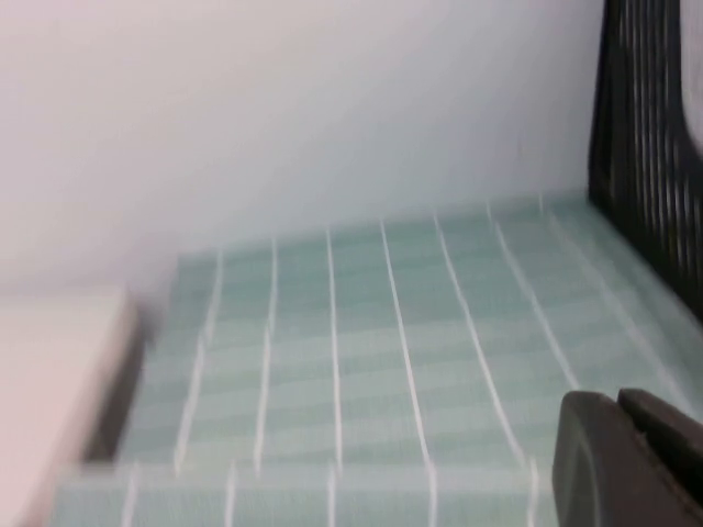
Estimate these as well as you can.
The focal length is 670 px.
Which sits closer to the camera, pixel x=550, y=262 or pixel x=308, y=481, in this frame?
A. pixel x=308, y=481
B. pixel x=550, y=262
A
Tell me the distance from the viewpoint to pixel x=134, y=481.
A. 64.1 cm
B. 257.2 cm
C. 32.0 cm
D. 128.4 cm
C
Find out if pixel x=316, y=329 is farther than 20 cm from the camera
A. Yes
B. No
A
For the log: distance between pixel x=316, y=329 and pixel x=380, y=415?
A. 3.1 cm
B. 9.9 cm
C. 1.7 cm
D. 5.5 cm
B
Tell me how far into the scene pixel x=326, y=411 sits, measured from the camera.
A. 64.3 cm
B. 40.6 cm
B
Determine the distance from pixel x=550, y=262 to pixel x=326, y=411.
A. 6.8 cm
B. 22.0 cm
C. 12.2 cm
B
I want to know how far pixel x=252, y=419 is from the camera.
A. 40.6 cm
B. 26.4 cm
A
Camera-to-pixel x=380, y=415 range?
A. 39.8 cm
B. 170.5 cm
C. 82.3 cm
A
